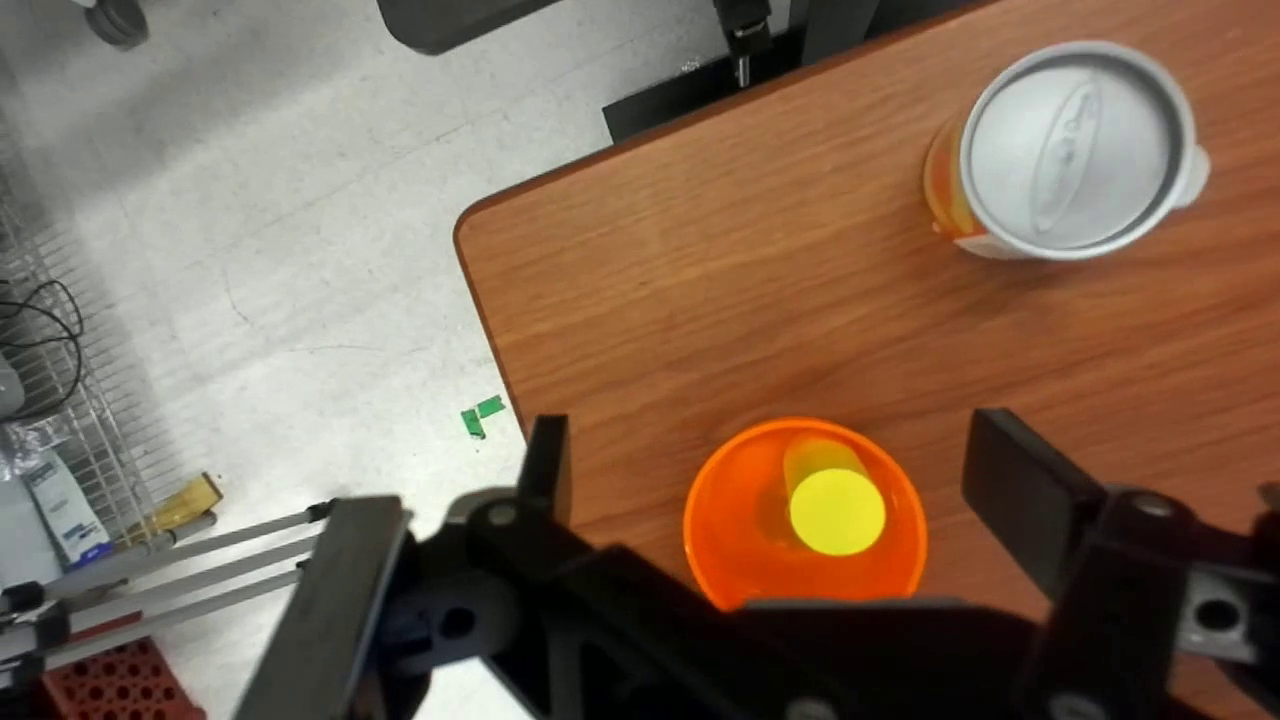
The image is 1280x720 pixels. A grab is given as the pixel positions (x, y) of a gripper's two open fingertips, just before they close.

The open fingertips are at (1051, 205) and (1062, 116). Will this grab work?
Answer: No

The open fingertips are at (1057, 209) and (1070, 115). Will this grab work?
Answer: No

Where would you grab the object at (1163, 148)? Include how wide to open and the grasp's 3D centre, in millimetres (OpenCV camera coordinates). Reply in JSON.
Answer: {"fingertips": [[986, 51], [1078, 286]], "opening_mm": 89, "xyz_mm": [136, -68, 257]}

